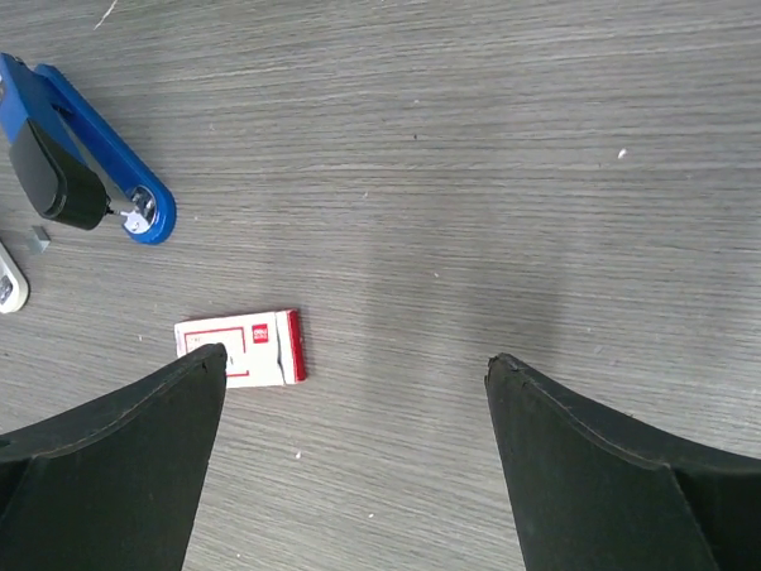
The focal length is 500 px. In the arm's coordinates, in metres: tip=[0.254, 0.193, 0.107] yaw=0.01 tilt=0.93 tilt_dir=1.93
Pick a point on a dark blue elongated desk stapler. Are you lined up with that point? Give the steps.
Dark blue elongated desk stapler: pixel (37, 101)
Going straight down, the gripper lands at: (439, 337)
Error right in the image ≈ -0.219 m
Error up in the image ≈ 0.126 m
Image right, in the arm's axes = (cos(yaw), sin(yaw)) = (cos(0.01), sin(0.01)) = (1.000, 0.010)
Image up, in the arm's axes = (-sin(yaw), cos(yaw)) = (-0.010, 1.000)
Move = error right × image right + error up × image up = -0.219 × (1.000, 0.010) + 0.126 × (-0.010, 1.000) = (-0.220, 0.124) m
Goal = tip + move = (0.254, 0.193) + (-0.220, 0.124) = (0.034, 0.317) m
Distance to move = √((-0.220)² + 0.124²) = 0.253 m
Lined up (within 0.02 m)? 0.253 ≥ 0.02, so no
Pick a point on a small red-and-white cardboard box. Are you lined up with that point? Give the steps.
Small red-and-white cardboard box: pixel (262, 341)
Going straight down, the gripper lands at: (439, 337)
Error right in the image ≈ -0.090 m
Error up in the image ≈ -0.005 m
Image right, in the arm's axes = (cos(yaw), sin(yaw)) = (cos(0.01), sin(0.01)) = (1.000, 0.010)
Image up, in the arm's axes = (-sin(yaw), cos(yaw)) = (-0.010, 1.000)
Move = error right × image right + error up × image up = -0.090 × (1.000, 0.010) + (-0.005) × (-0.010, 1.000) = (-0.090, -0.006) m
Goal = tip + move = (0.254, 0.193) + (-0.090, -0.006) = (0.164, 0.187) m
Distance to move = √((-0.090)² + (-0.006)²) = 0.090 m
Lined up (within 0.02 m)? 0.090 ≥ 0.02, so no
